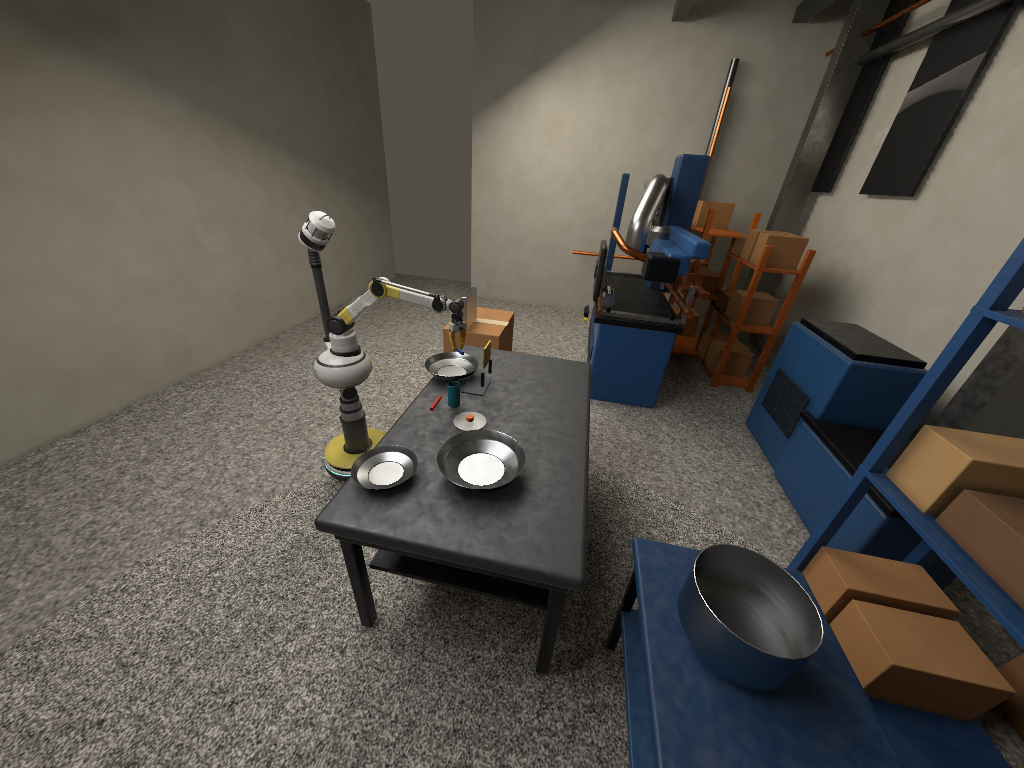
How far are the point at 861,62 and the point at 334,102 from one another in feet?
21.14

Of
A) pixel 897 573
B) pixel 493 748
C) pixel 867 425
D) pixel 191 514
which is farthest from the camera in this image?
pixel 867 425

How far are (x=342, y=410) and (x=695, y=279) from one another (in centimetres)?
325.0

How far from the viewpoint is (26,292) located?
2.59 m

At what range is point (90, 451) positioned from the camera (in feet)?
9.14

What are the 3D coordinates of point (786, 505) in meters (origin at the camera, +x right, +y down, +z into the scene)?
(2.088, 0.924, 2.767)

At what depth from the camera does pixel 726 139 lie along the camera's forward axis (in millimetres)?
5085

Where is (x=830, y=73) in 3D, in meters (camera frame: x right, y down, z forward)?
(3.522, -3.433, 4.022)

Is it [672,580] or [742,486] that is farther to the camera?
[742,486]

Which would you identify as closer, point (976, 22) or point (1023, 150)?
point (1023, 150)

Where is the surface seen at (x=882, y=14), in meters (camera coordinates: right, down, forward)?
(3.790, -3.779, 3.720)

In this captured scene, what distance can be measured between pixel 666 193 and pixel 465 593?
4338mm

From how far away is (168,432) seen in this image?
3032 millimetres

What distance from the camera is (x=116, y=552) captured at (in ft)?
6.92

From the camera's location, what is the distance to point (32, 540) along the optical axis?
2.14 metres

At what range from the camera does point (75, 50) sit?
264.3 centimetres

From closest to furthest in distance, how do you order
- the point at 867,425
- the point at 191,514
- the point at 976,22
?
the point at 191,514
the point at 867,425
the point at 976,22

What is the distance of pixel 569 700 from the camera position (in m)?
1.65

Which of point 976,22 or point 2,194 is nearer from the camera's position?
point 2,194

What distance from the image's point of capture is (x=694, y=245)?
10.001ft

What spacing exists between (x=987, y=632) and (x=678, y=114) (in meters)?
5.97

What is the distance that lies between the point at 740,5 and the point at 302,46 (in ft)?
17.82

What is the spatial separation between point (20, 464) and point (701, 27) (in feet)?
26.54
